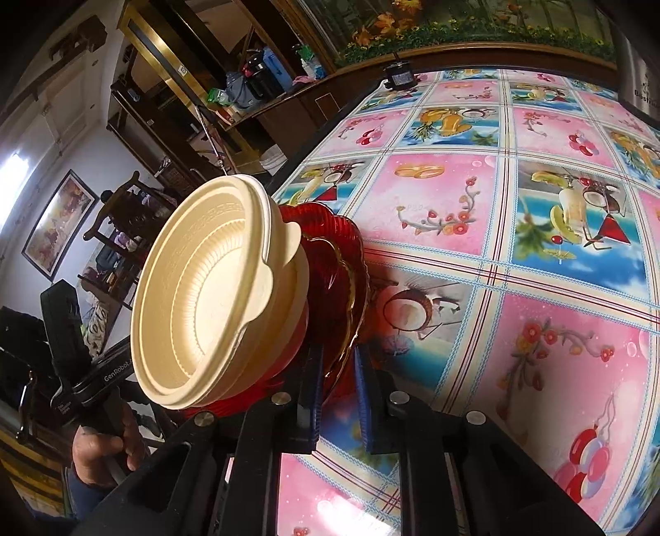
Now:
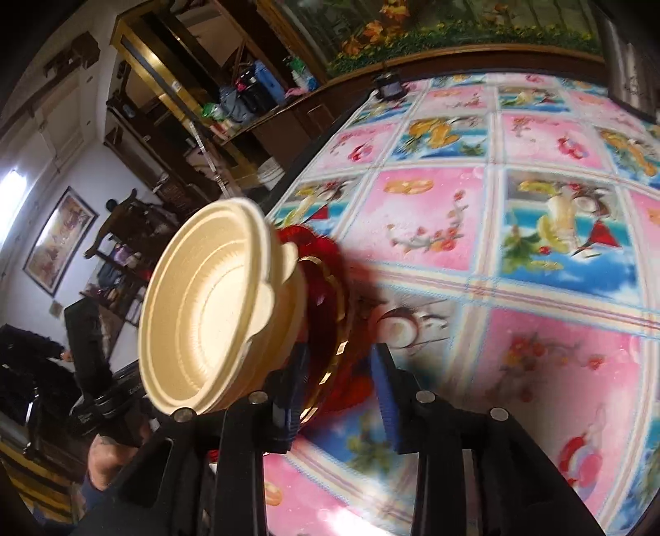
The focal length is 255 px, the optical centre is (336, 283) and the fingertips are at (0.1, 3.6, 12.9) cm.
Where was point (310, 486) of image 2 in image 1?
[310, 476]
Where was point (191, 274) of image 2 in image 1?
[189, 254]
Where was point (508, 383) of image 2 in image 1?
[521, 370]
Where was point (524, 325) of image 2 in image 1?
[537, 312]
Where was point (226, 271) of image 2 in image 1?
[225, 251]
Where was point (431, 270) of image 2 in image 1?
[443, 252]
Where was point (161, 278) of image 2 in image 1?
[157, 257]
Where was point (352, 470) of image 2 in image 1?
[355, 460]
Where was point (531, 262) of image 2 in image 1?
[543, 249]
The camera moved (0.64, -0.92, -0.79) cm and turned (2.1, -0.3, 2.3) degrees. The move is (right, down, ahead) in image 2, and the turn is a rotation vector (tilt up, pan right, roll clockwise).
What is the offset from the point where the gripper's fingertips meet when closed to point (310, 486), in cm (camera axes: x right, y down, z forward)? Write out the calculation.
Match in image 1: (310, 476)
Lens distortion: too large to triangulate
Depth ≈ 12.8 cm
Right of the camera ≈ -1.7 cm
Down from the camera ≈ 13.4 cm
From the fingertips = (right, down, depth) - fingertips = (-1.7, 13.4, 12.8) - (0.1, 3.6, 12.9) = (-1.8, 9.8, -0.1) cm
If I closed now, would that point be between the fingertips? no
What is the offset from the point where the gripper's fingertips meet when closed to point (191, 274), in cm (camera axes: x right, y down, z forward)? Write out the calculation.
Match in image 1: (189, 254)
Lens distortion: too large to triangulate
Depth ≈ 18.8 cm
Right of the camera ≈ -12.2 cm
Down from the camera ≈ -0.8 cm
From the fingertips = (right, down, depth) - fingertips = (-12.2, -0.8, 18.8) - (0.1, 3.6, 12.9) = (-12.3, -4.4, 5.9) cm
If I closed now, would that point be between the fingertips? no
